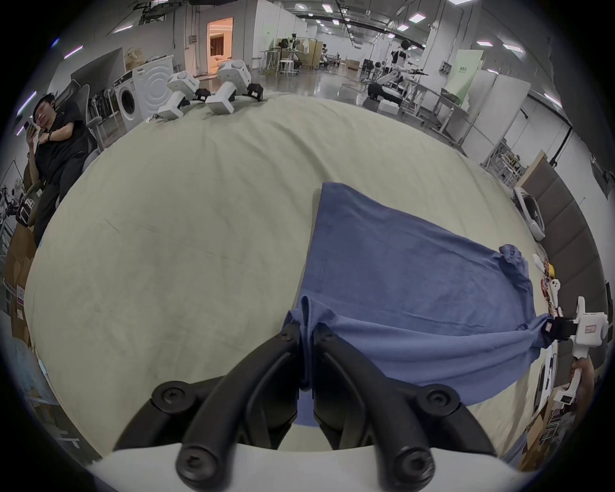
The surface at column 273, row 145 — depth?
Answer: Roughly 319 mm
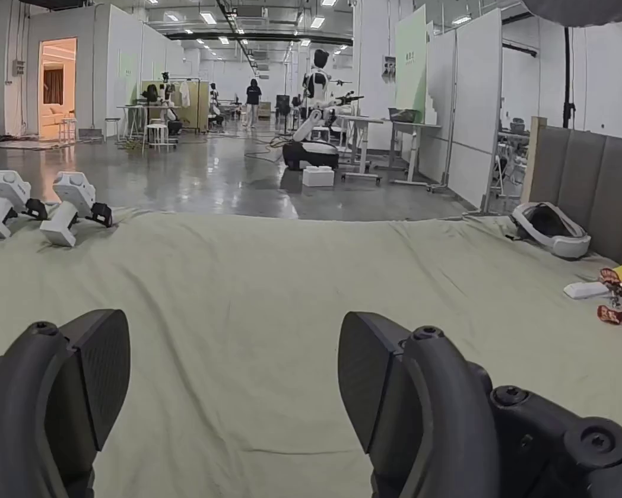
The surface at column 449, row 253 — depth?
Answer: Roughly 878 mm
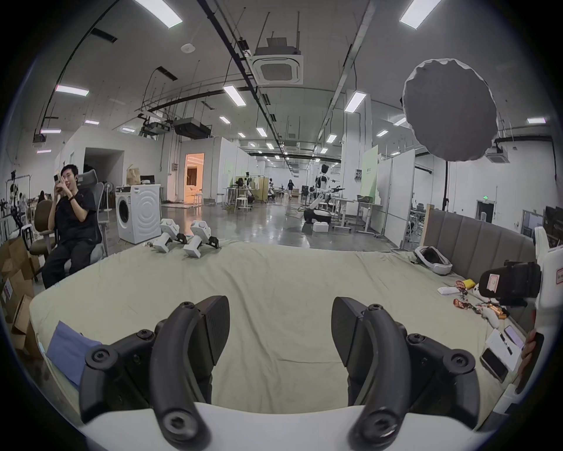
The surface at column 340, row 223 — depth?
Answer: Roughly 4284 mm
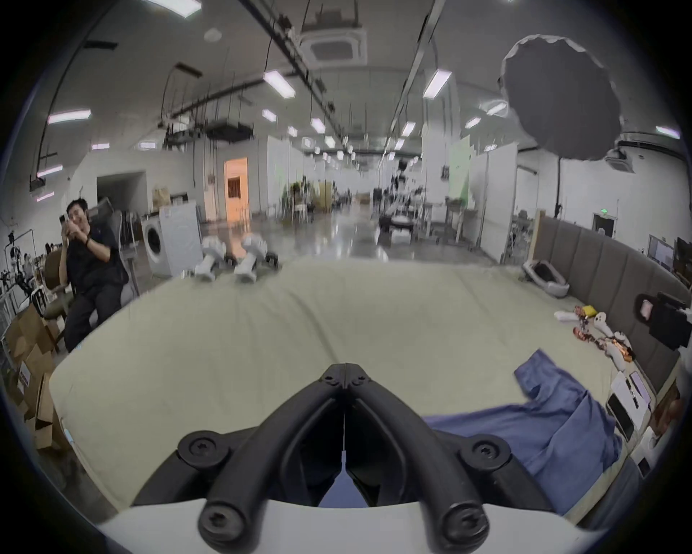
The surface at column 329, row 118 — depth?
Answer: Roughly 5758 mm
